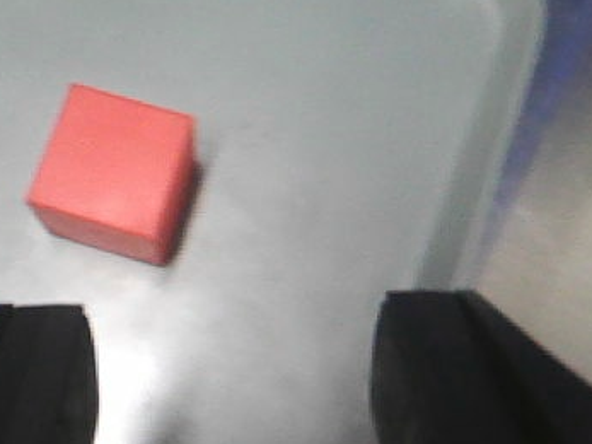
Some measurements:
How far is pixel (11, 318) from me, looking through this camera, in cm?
10.5 centimetres

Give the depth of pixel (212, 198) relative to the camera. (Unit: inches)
9.9 inches

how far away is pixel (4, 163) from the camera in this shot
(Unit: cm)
24.7 centimetres

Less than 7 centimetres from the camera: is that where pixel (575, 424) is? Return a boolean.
false

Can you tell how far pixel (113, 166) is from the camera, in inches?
8.4 inches

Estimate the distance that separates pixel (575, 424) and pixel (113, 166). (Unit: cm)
14.7 centimetres

